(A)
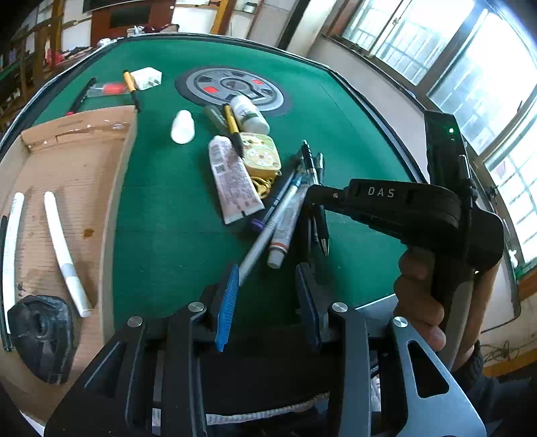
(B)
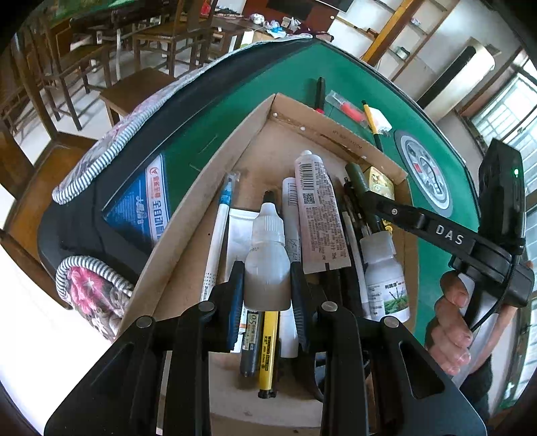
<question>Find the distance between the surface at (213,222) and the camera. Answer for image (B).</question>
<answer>15.3 cm</answer>
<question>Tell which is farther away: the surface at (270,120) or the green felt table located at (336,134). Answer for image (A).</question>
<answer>the green felt table located at (336,134)</answer>
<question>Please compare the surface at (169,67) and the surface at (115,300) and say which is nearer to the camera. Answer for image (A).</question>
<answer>the surface at (115,300)</answer>
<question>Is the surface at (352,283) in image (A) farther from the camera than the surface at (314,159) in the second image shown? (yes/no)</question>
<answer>yes</answer>
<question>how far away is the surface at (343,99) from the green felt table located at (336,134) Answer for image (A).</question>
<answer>26.0 cm</answer>
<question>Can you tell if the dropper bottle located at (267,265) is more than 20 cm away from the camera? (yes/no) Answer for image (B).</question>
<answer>no</answer>
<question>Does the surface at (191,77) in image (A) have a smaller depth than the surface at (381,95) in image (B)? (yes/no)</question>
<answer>yes</answer>
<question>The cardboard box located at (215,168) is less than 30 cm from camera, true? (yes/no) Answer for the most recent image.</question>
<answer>yes</answer>
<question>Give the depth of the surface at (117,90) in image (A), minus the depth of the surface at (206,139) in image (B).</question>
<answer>3.4 cm</answer>
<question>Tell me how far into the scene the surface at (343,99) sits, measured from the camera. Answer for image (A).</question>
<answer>49.2 cm</answer>
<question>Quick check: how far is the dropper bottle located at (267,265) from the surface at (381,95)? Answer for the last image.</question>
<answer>60.6 cm</answer>
